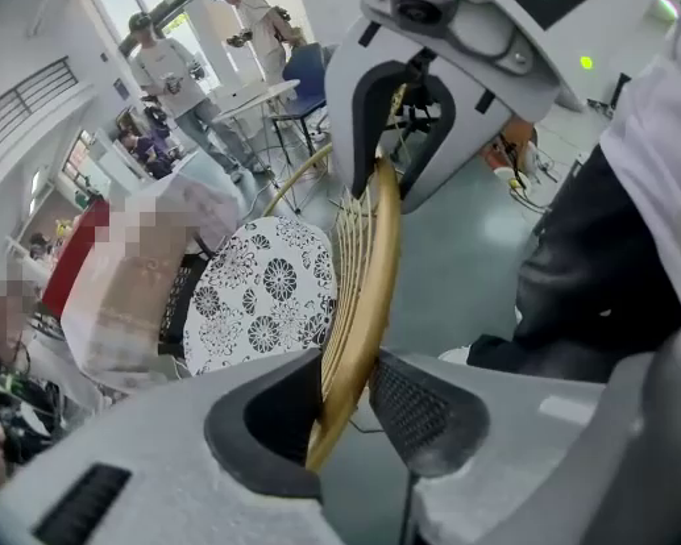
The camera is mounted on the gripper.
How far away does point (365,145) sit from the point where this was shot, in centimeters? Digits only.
10.9
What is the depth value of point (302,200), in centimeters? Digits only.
126.3
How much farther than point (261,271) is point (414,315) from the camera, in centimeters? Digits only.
32.9
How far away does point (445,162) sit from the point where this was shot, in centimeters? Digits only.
9.7
